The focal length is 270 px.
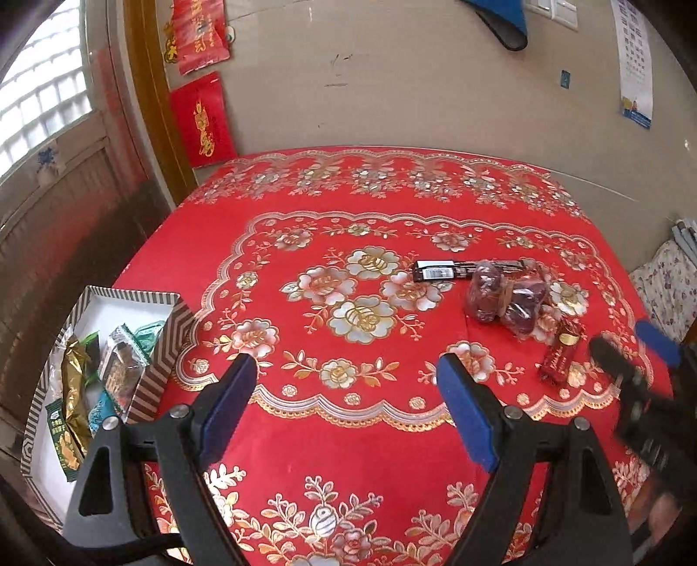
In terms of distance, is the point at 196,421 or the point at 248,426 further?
the point at 248,426

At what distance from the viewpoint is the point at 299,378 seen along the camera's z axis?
0.21 m

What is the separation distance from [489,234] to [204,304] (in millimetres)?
375

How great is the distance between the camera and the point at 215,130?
55.7 cm

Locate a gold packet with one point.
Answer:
(72, 392)

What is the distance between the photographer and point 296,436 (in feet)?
0.59

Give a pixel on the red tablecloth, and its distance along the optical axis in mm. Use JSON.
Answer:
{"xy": [348, 261], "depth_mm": 306}

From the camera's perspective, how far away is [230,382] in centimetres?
8.7

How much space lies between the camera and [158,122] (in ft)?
1.58

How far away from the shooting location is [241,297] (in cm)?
27.9

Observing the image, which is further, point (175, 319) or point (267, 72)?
point (267, 72)

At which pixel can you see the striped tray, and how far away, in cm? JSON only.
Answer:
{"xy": [163, 343], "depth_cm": 20.7}

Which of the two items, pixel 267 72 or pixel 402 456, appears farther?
pixel 267 72

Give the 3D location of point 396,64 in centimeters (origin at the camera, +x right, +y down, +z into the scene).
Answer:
(11.0, -48.1, 42.0)

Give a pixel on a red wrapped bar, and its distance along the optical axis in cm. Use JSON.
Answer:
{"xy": [559, 355], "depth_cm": 19.0}

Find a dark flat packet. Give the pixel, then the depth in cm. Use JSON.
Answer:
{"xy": [440, 270], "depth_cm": 27.4}

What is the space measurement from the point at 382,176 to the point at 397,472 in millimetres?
443

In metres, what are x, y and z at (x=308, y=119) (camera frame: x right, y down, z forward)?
(-0.089, -0.399, 0.544)

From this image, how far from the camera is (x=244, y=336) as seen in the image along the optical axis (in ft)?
0.80

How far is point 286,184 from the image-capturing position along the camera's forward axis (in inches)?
17.80

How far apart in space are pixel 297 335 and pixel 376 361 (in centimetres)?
7.6

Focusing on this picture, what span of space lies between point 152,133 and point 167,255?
451mm
